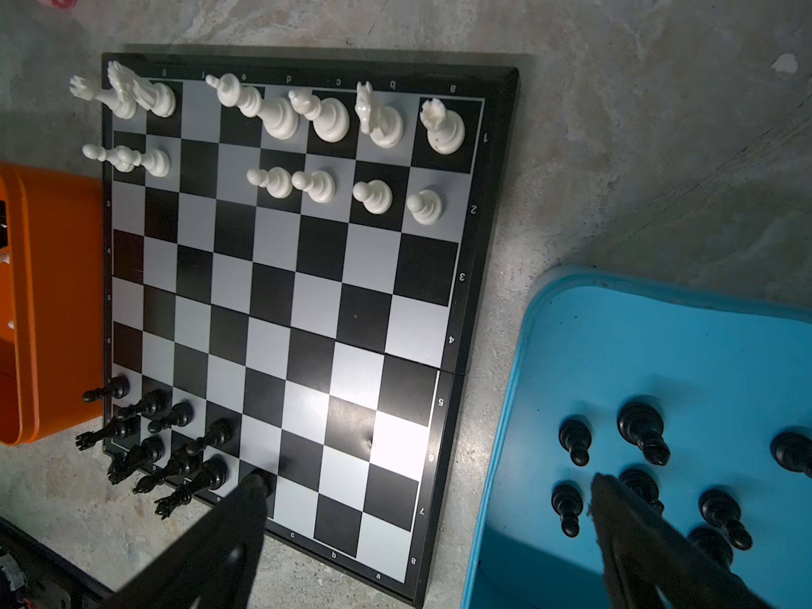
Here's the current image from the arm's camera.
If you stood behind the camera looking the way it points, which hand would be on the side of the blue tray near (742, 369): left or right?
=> right
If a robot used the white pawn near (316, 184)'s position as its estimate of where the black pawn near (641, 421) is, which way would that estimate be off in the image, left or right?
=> left
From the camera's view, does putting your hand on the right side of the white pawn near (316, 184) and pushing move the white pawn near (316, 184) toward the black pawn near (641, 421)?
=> no
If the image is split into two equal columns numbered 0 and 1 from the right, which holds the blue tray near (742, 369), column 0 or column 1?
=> column 0
